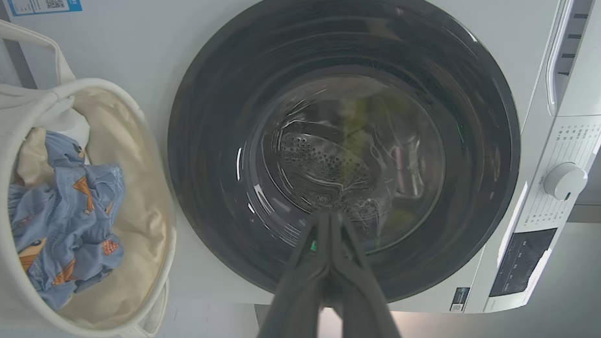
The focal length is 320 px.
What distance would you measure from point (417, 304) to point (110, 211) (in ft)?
1.723

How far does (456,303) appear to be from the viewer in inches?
23.31

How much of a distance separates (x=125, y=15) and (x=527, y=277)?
30.37 inches

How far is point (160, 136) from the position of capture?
49.3 cm

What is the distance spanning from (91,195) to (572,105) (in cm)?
63.4

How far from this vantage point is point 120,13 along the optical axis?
1.383 feet

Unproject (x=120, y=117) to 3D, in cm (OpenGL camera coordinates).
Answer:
(-23.9, 6.8, -45.9)

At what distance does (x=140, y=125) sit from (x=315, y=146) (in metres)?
0.246

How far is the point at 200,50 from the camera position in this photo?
426 mm

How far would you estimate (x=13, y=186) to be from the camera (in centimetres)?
34.2

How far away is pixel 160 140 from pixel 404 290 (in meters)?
0.451

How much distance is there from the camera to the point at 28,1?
1.422 feet

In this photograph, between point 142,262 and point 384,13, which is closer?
point 384,13

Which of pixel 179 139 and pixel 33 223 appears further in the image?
pixel 179 139

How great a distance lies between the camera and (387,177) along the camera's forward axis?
1.677ft

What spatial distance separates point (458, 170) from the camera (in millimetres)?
453

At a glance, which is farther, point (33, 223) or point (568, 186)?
point (568, 186)

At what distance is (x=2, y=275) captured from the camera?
28.9 centimetres

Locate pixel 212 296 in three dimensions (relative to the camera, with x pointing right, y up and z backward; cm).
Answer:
(-17.9, -25.8, -66.6)

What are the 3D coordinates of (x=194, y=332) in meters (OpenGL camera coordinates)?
(-0.350, -0.541, -1.081)

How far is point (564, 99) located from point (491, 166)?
142mm
